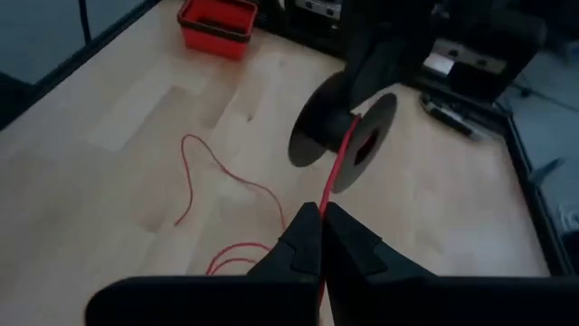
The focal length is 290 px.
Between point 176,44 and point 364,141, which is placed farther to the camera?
point 176,44

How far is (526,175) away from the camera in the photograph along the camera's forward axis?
1.671 feet

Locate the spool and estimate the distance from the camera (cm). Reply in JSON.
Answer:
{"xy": [333, 129], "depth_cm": 17.3}

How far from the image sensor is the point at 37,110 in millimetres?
346

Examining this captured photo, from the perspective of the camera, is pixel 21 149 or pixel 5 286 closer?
pixel 5 286

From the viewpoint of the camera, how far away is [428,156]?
0.489 metres

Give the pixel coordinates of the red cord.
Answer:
[323,201]

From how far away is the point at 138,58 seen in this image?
0.440 m

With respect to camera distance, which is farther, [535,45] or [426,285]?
[535,45]

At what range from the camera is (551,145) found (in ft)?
7.052

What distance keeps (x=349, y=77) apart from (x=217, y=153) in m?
0.233

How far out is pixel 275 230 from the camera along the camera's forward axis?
13.44 inches

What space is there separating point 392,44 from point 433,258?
11.55 inches

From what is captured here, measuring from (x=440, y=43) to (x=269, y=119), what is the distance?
0.886ft

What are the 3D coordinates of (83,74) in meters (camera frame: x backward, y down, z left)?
(-0.395, -0.122, 0.283)

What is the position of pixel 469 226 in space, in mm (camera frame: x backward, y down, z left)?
(-424, 91, -258)

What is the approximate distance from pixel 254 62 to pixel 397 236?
14.18 inches

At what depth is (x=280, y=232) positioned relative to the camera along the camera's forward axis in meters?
0.341

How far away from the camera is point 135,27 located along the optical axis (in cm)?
47.8
